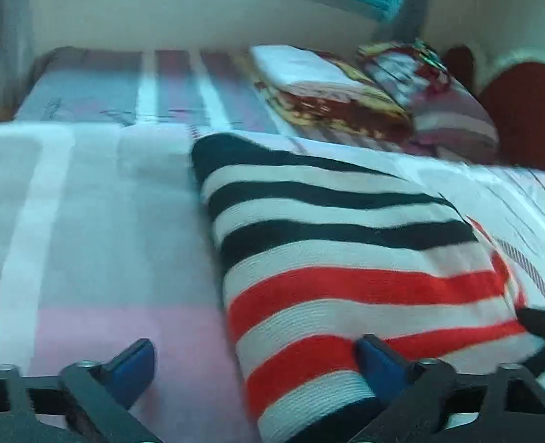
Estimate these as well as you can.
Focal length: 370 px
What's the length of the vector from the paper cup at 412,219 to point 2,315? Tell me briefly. I can't see the paper cup here.
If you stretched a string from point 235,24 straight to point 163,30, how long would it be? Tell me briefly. Looks like 335 mm.
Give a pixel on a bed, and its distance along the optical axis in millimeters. 7,230, 183 mm
